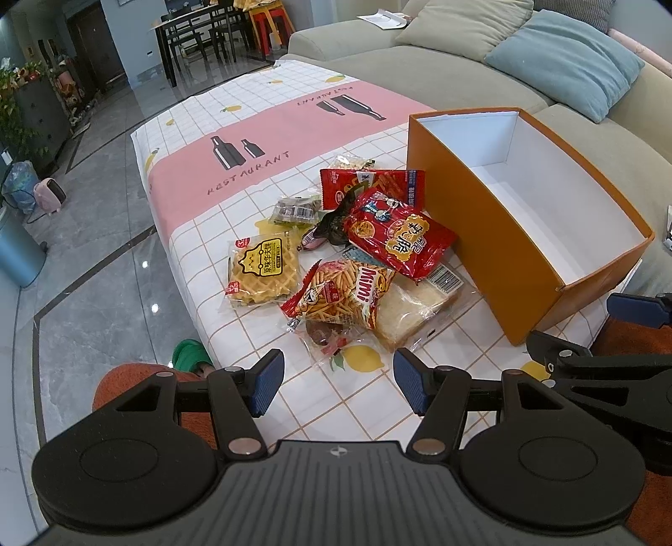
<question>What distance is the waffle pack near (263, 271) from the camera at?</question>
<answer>Depth: 0.34m.</answer>
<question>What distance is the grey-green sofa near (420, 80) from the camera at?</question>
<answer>Depth: 0.70m.</answer>
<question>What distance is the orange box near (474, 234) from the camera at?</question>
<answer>Depth: 0.31m.</answer>
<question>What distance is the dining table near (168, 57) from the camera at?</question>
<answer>Depth: 2.22m.</answer>
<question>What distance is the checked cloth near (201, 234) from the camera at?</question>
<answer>Depth: 0.43m.</answer>
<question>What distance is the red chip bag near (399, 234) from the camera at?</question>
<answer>Depth: 0.32m.</answer>
